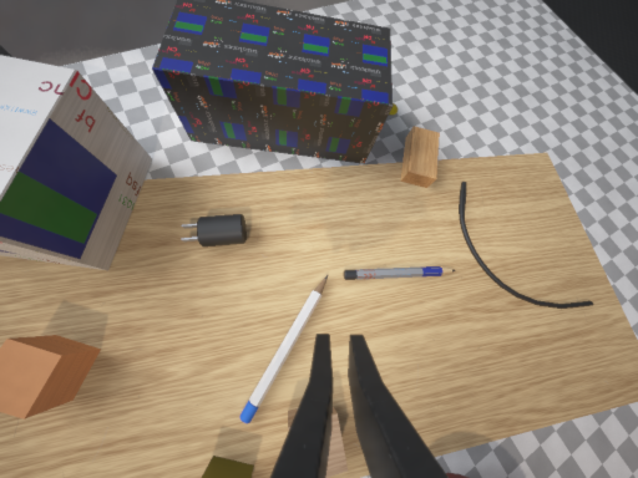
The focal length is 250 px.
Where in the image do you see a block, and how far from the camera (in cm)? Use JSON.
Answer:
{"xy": [41, 372], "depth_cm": 16.2}

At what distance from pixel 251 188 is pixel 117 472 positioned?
24.5 cm

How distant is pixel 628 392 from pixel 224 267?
1.324 ft

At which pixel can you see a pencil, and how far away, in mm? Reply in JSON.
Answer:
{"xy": [282, 355], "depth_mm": 207}

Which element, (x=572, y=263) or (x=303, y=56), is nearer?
(x=303, y=56)

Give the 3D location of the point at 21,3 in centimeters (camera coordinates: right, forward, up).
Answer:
(-37.0, 31.3, 29.4)

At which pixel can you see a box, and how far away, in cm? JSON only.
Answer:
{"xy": [276, 79], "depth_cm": 19.9}

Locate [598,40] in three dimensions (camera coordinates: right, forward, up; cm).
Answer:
(162.3, 145.5, 115.3)

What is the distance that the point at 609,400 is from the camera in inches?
9.33

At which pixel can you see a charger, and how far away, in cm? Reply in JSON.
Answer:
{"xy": [218, 230], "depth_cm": 21.7}

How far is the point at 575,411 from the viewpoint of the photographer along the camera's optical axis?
0.230m

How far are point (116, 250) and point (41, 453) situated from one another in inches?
5.92

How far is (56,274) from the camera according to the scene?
0.214 m

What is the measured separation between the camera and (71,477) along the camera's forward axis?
0.578 ft

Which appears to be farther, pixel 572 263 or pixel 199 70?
pixel 572 263

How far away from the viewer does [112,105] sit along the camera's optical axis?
10.60 inches

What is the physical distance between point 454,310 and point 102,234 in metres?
0.321

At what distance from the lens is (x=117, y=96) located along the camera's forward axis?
273 millimetres

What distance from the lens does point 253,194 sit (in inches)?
10.12

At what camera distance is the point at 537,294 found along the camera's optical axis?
0.261m

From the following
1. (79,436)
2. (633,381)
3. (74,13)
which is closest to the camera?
(79,436)
